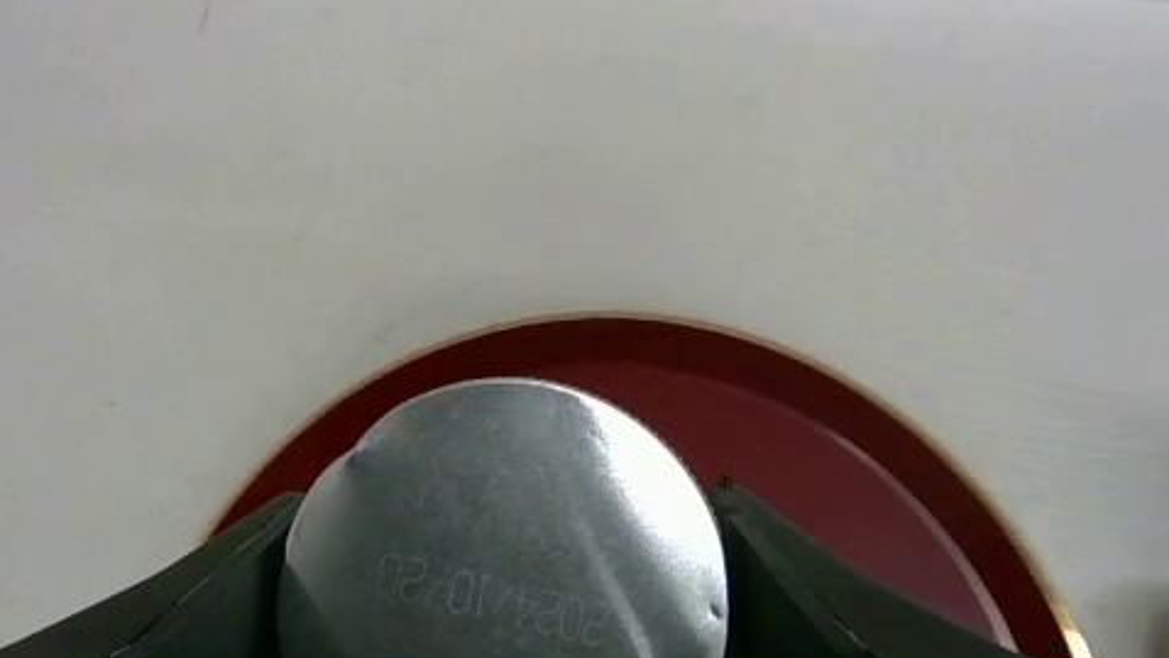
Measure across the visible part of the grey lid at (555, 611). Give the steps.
Physical size ≈ 5.4 cm
Endpoints: (280, 611), (727, 611)
Size in the image = 727 - 280 = 447 px
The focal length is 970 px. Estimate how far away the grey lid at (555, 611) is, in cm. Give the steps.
Distance from the camera = focal length * physical size / size in the image = 970 * 5.4 / 447 = 11.7 cm
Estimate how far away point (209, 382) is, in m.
0.379
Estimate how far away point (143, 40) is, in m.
0.455
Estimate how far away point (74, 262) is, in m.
0.408
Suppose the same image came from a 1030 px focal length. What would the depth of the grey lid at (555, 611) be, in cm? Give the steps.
Distance from the camera = focal length * physical size / size in the image = 1030 * 5.4 / 447 = 12.4 cm
